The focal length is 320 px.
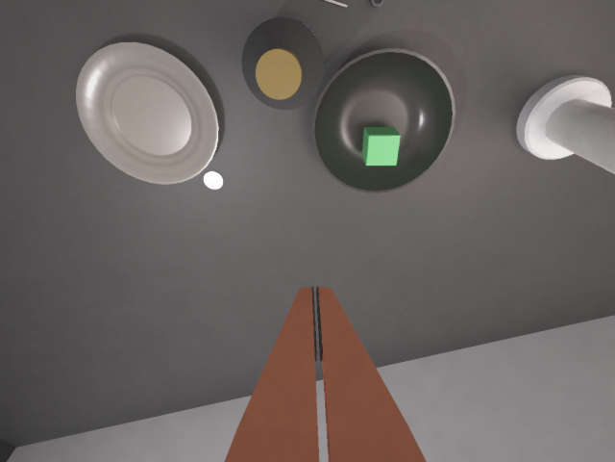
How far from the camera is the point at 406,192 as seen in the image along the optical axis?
432mm

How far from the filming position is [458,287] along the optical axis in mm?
523

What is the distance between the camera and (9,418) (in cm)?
73.9

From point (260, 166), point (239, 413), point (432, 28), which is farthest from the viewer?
point (239, 413)

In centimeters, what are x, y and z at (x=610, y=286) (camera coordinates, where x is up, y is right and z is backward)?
(-8.9, 48.9, -52.3)

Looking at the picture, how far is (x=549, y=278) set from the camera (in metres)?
0.514

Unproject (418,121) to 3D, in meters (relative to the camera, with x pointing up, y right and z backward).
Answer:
(0.127, 0.129, -0.376)

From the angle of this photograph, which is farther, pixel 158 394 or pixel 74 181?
pixel 158 394

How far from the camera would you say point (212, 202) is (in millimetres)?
440

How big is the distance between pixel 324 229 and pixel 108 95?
0.999 feet

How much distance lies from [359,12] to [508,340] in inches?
22.99

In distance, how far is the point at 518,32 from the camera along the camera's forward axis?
33.3cm

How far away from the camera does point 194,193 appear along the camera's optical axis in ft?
1.420

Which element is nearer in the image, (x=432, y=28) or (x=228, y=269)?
(x=432, y=28)

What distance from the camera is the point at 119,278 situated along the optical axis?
20.20 inches

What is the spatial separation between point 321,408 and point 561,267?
18.65 inches

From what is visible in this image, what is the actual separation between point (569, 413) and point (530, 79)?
468mm

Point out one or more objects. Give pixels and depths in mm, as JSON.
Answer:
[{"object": "coin", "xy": [213, 180], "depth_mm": 420}, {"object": "bottle", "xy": [282, 63], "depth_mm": 208}, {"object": "bowl", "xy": [383, 102], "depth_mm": 367}, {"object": "block", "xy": [381, 145], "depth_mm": 358}, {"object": "plate", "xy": [147, 113], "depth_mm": 373}]
